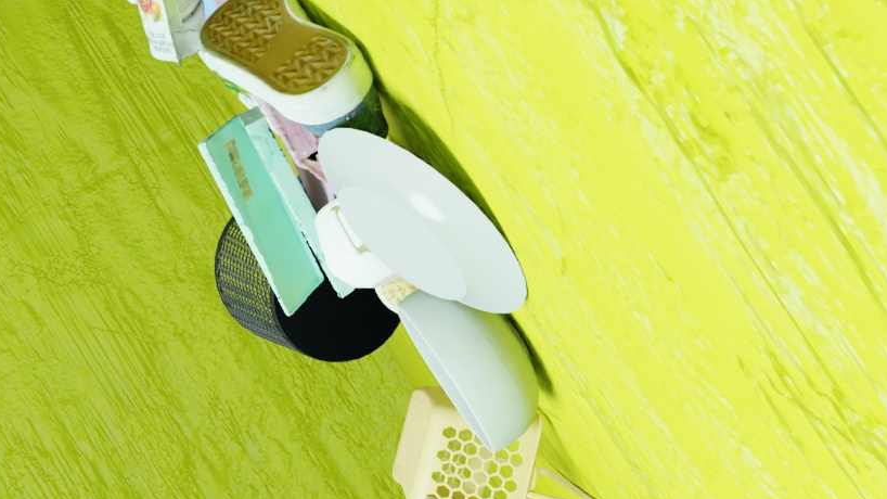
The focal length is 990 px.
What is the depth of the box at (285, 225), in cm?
91.4
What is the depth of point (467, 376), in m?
0.732
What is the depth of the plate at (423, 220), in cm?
66.1
